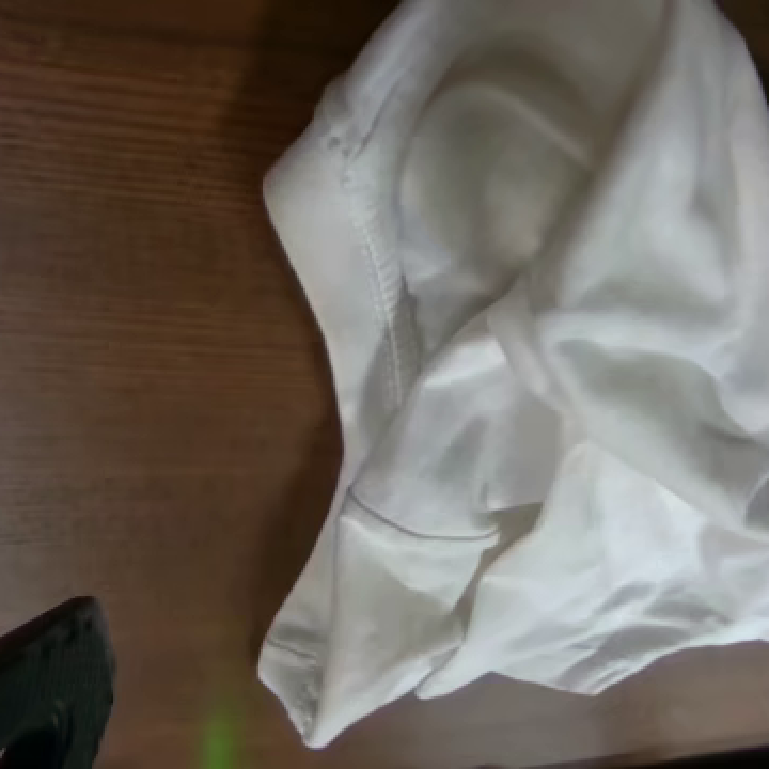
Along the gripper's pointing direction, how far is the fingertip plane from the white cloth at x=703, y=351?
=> 2.6 inches
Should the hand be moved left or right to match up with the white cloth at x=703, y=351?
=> Right
